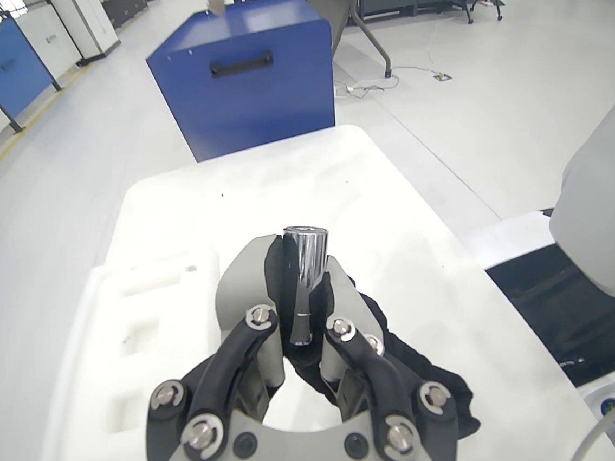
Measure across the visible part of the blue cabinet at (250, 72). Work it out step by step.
Physical span ≈ 40.1 cm
Edge pixels: (163, 96), (331, 52)
Span in pixels = √((331 - 163)² + (96 - 52)²) = 174 px
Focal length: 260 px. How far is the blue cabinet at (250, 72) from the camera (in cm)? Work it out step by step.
Depth = focal length × physical span / span in pixels = 260 × 40.1 / 174 = 59.9 cm
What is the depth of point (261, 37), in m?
0.53
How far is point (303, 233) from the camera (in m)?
0.10
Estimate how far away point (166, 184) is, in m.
0.61
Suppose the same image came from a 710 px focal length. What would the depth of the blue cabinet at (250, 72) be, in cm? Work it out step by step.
Depth = focal length × physical span / span in pixels = 710 × 40.1 / 174 = 163.6 cm
